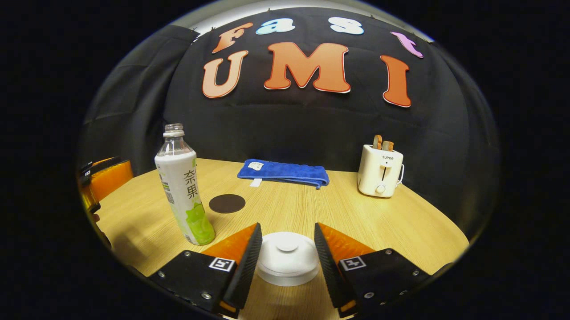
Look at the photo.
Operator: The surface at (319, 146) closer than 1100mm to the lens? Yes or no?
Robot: Yes
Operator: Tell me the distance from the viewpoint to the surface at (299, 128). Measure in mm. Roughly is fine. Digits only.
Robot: 615
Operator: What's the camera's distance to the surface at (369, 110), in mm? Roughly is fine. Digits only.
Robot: 512
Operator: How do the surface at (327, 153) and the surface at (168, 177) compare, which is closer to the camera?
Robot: surface at (168, 177)
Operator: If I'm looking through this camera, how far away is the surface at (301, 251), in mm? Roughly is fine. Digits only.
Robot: 115
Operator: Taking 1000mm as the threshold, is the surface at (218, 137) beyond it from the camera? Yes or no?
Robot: No
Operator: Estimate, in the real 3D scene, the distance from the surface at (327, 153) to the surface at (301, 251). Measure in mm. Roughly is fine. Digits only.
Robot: 562
